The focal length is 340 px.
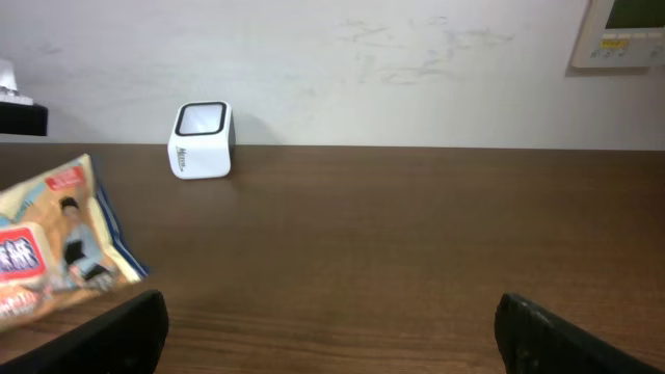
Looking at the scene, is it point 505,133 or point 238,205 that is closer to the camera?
point 238,205

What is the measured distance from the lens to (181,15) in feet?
1.763

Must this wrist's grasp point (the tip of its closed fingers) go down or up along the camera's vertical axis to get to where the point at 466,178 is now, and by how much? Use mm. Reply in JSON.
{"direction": "up", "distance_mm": 47}

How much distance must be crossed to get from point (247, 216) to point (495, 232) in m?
0.304

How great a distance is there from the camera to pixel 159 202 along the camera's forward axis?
18.50 inches

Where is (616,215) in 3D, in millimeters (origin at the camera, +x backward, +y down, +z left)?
(-423, 38, -364)

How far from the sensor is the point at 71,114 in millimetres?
642

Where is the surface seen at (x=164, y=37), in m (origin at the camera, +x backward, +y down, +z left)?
(-0.557, -0.246, 0.274)

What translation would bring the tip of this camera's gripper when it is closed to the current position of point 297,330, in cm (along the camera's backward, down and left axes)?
(-19.0, 8.8, 2.7)

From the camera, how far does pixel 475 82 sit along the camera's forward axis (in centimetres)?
55.2

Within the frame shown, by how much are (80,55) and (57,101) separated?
11.5 cm

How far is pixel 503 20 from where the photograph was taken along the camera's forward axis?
1.649 ft

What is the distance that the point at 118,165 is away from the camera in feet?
1.882

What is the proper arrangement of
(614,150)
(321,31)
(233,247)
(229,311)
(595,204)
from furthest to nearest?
(614,150) > (321,31) > (595,204) > (233,247) > (229,311)

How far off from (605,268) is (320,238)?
298 mm

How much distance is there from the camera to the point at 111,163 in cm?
58.2

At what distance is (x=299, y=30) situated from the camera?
53.4 centimetres

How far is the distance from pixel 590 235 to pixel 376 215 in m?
0.248

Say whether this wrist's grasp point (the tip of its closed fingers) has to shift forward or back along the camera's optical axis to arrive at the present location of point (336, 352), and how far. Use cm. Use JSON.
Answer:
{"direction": "forward", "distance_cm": 17.1}

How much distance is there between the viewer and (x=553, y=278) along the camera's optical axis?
0.331 meters

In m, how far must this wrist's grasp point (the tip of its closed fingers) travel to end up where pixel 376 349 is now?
0.201

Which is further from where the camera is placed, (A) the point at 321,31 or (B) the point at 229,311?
(A) the point at 321,31

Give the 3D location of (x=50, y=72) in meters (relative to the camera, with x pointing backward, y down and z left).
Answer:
(-0.603, -0.205, 0.504)

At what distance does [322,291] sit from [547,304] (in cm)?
20.5

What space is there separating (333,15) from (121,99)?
416 mm

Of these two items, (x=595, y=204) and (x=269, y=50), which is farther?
(x=269, y=50)

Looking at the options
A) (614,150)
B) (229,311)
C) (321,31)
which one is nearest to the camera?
(229,311)
